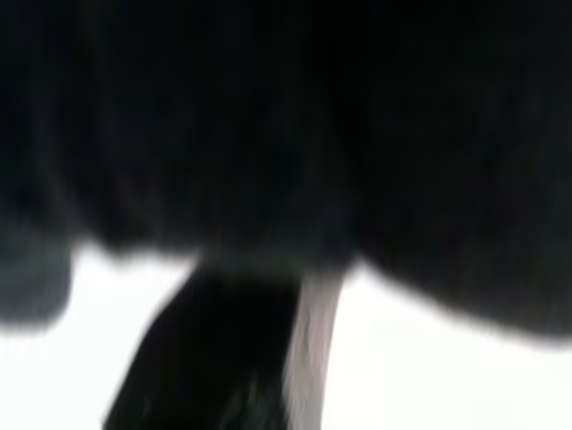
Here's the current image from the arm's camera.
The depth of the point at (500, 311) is 2.4 inches.
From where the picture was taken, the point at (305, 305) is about 2.6 inches away.
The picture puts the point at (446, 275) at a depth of 2.3 inches.
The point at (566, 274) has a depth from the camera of 2.3 inches.
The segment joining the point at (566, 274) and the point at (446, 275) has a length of 0.5 inches.
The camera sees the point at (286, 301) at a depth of 2.6 inches.
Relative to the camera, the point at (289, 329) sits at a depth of 2.5 inches.
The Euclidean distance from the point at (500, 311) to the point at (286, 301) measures 0.9 inches.
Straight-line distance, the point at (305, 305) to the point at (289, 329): 0.2 inches.
